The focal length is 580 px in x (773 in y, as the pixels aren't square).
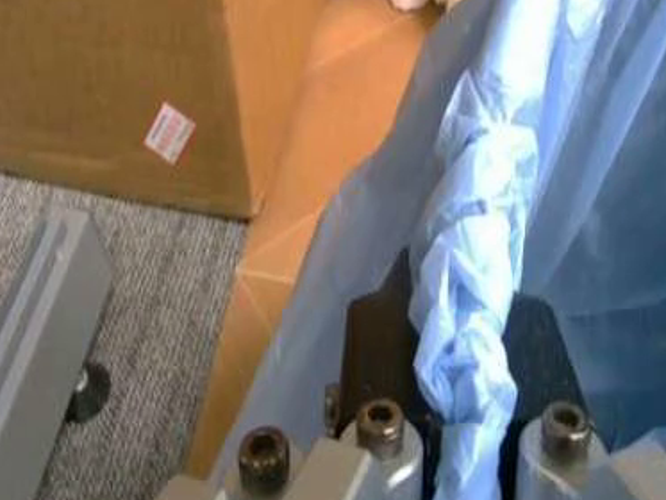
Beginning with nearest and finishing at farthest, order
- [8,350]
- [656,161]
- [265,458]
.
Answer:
1. [265,458]
2. [656,161]
3. [8,350]

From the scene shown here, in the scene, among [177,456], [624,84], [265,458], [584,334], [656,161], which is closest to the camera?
[265,458]

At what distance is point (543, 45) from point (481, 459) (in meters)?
0.057

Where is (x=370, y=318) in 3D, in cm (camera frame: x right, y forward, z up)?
(0.8, 11.7, -1.0)

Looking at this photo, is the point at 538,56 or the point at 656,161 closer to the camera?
the point at 538,56

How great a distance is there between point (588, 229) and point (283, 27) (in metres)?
0.399

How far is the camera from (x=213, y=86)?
0.471m

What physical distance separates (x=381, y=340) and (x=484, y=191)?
32 mm

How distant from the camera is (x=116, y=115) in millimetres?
509

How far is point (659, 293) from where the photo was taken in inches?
8.80

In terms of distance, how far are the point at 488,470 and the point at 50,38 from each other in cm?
47.7

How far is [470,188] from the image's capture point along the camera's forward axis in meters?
0.092

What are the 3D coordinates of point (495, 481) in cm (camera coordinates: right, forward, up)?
(2.7, 9.1, -2.8)

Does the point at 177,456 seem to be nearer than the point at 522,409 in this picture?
No

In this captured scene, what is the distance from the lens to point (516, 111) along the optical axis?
0.323 ft

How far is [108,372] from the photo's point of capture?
0.490 m

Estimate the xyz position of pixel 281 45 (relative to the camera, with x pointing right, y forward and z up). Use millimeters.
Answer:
(-46, 554, 143)

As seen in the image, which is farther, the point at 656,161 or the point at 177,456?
the point at 177,456

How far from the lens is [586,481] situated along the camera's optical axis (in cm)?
7.8

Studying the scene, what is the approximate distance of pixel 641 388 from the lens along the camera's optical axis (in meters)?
0.243

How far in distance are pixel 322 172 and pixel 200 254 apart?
0.138 meters

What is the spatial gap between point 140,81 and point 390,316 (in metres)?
0.416

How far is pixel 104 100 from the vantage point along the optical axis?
19.78 inches
